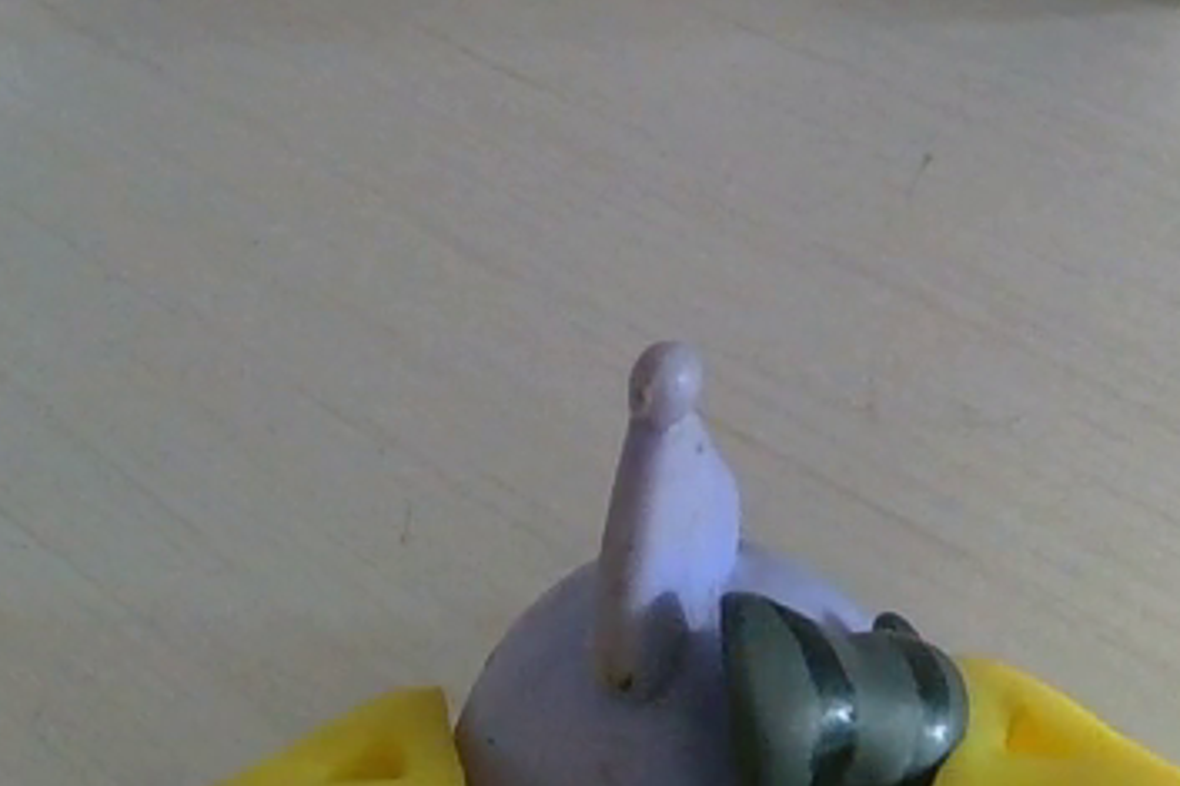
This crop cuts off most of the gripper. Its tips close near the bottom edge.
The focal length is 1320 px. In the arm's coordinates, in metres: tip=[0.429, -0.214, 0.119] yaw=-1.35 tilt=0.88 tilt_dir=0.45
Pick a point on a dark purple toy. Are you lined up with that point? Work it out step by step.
Dark purple toy: at (640, 707)
Where the gripper would land, going straight down: (692, 772)
Offset right in the image ≈ 0.003 m
Offset up in the image ≈ 0.002 m
Image right, in the arm's axes = (cos(yaw), sin(yaw)) = (cos(-1.35), sin(-1.35)) = (0.219, -0.976)
Image up, in the arm's axes = (-sin(yaw), cos(yaw)) = (0.976, 0.219)
Move = offset right × image right + offset up × image up = 0.003 × (0.219, -0.976) + 0.002 × (0.976, 0.219) = (0.003, -0.002) m
Goal = tip + move = (0.429, -0.214) + (0.003, -0.002) = (0.432, -0.216) m
Distance to move = √(0.003² + (-0.002)²) = 0.004 m
Lined up (within 0.02 m)? 0.004 < 0.02, so yes
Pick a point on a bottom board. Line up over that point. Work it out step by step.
Bottom board: at (436, 81)
Where the gripper would land, going straight down: (692, 772)
Offset right in the image ≈ -0.039 m
Offset up in the image ≈ 0.082 m
Image right, in the arm's axes = (cos(yaw), sin(yaw)) = (cos(-1.35), sin(-1.35)) = (0.219, -0.976)
Image up, in the arm's axes = (-sin(yaw), cos(yaw)) = (0.976, 0.219)
Move = offset right × image right + offset up × image up = -0.039 × (0.219, -0.976) + 0.082 × (0.976, 0.219) = (0.071, 0.056) m
Goal = tip + move = (0.429, -0.214) + (0.071, 0.056) = (0.500, -0.158) m
Distance to move = √(0.071² + 0.056²) = 0.090 m
Lined up to begin with (within 0.02 m)? 0.090 ≥ 0.02, so no
